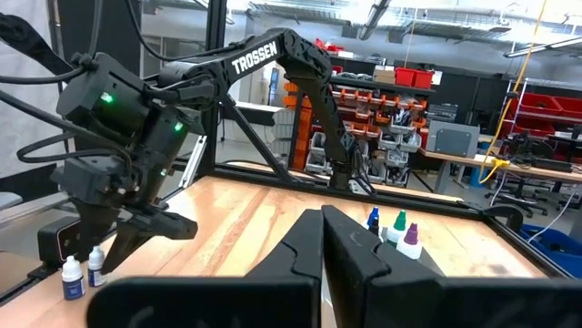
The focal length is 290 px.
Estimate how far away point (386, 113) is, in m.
2.259
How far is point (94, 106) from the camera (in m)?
0.285
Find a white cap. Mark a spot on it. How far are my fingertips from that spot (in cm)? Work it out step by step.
Where the fingertips would meet: at (321, 216), depth: about 10.9 cm
White cap: at (71, 267), depth: about 31.5 cm
Forward = object depth - fingertip depth = 31.5 - 10.9 = 20.6 cm
Right of the fingertips: about -25.1 cm
Down from the fingertips: about 9.1 cm
Straight-line distance = sqrt(forward^2 + right^2 + down^2) = sqrt(20.6^2 + (-25.1)^2 + 9.1^2) = 33.7 cm
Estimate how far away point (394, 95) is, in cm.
223.6
